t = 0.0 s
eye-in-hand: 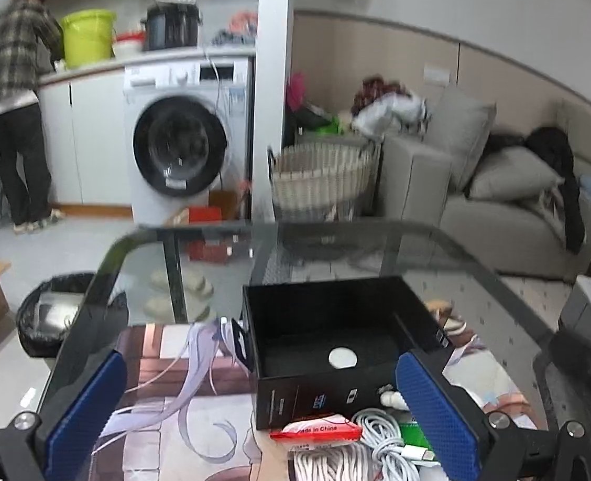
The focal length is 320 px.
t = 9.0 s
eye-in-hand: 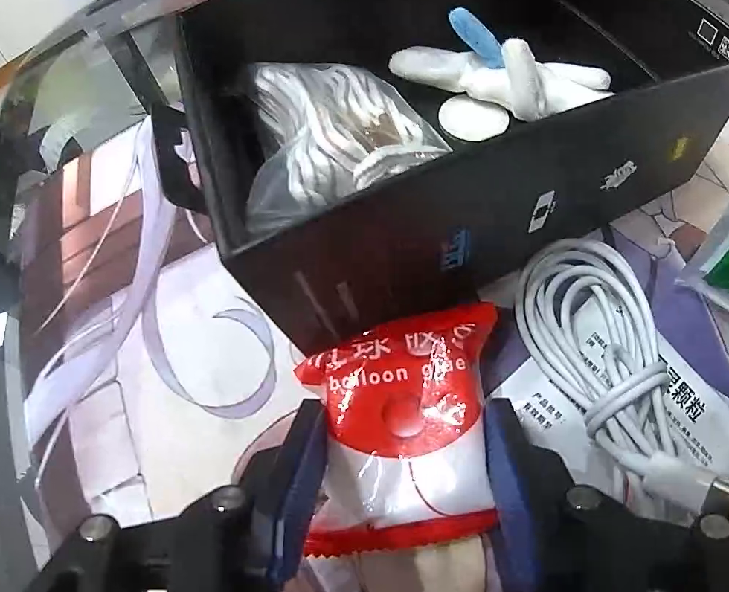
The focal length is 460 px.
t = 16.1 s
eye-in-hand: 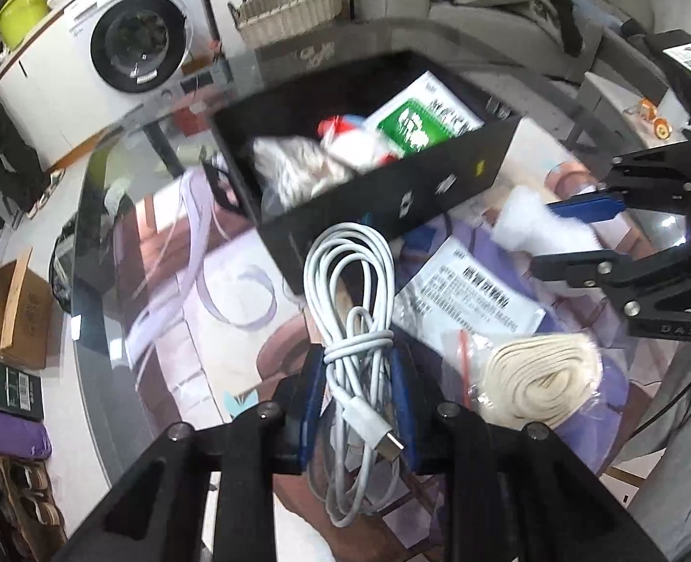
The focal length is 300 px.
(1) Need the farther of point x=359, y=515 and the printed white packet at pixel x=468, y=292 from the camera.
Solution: the printed white packet at pixel x=468, y=292
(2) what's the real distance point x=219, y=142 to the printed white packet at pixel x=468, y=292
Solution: approximately 171mm
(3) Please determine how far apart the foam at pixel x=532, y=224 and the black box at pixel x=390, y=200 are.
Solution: approximately 85mm
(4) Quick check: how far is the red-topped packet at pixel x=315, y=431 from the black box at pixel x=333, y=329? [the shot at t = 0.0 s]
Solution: approximately 161mm
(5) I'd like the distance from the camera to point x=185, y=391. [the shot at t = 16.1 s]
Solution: approximately 159mm
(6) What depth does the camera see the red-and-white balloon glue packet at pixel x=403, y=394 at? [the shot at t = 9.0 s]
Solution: approximately 119mm
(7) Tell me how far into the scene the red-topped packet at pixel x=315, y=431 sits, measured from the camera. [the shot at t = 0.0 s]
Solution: approximately 191mm
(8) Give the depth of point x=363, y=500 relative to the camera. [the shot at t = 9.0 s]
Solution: approximately 111mm
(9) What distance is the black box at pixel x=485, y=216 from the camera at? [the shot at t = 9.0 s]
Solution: approximately 109mm
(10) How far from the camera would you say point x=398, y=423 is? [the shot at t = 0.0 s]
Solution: approximately 238mm
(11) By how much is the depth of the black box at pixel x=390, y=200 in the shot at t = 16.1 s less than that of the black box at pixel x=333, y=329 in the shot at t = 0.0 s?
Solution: 195mm
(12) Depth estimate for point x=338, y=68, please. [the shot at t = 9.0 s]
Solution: approximately 166mm
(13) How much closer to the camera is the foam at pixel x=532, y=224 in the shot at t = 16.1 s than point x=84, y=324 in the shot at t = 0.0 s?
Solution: 174mm
